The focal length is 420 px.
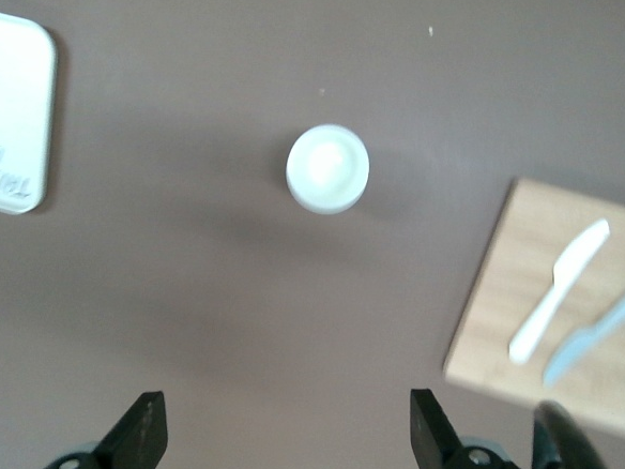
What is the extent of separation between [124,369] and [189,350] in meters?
0.096

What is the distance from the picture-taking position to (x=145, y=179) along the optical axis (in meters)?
0.490

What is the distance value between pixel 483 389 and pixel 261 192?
0.351 meters

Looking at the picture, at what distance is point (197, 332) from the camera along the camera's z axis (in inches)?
20.26

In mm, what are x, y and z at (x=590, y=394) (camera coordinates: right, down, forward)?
(319, 184, 464)

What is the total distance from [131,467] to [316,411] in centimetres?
42.9

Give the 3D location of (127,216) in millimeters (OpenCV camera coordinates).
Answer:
(-223, -21, 500)

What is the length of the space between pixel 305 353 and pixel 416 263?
17.3 cm

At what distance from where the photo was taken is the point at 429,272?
471mm

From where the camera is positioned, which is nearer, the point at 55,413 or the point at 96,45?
the point at 96,45

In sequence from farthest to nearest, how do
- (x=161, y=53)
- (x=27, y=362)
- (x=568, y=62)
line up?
(x=27, y=362) > (x=161, y=53) > (x=568, y=62)

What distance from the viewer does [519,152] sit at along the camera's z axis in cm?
43.9

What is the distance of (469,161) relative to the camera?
446mm

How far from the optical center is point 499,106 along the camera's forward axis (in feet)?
1.423

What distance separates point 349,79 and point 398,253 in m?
0.197

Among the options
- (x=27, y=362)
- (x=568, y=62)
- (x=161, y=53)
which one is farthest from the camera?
(x=27, y=362)

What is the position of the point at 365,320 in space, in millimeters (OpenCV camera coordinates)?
(63, 102, 488)

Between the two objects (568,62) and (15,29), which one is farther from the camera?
(15,29)

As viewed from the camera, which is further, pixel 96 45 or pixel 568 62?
pixel 96 45

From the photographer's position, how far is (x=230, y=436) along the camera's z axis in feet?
1.752

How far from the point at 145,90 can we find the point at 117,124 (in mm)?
52

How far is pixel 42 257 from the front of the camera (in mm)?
521

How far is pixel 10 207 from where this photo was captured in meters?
0.511
